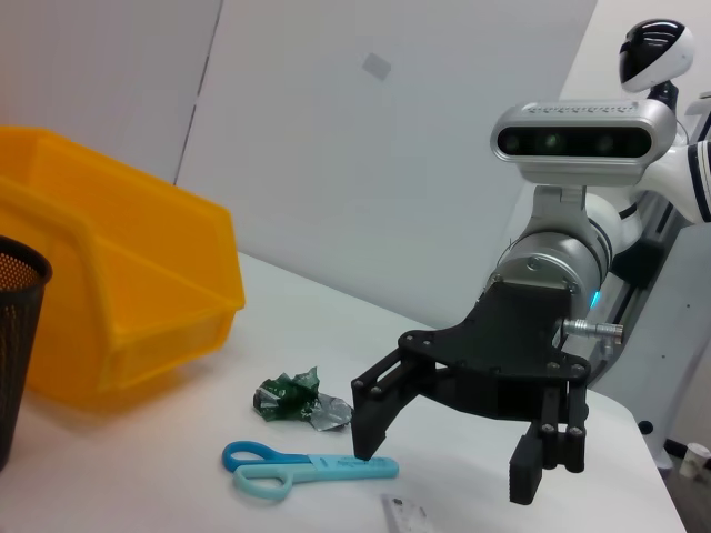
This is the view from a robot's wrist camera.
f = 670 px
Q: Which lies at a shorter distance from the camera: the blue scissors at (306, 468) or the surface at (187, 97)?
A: the blue scissors at (306, 468)
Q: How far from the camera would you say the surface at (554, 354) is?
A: 33.9 cm
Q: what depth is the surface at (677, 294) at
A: 185.8 cm
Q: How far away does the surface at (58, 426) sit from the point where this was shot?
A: 39.1 cm
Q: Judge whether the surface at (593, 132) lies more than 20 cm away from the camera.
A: yes
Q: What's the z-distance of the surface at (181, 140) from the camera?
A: 82.7 cm
